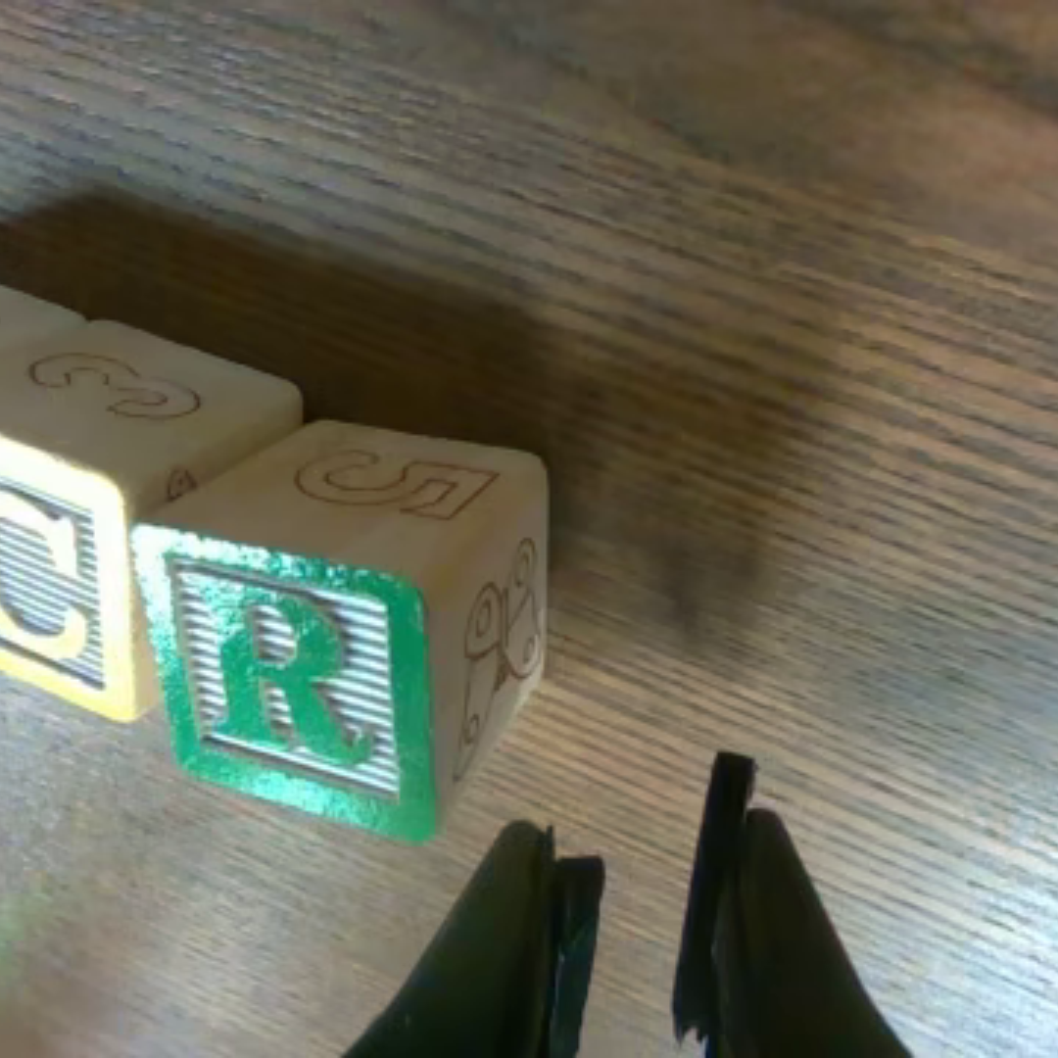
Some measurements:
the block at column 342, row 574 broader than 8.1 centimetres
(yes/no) no
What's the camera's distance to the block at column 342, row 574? 8.1 centimetres
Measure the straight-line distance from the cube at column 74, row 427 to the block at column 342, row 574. 3.3 centimetres
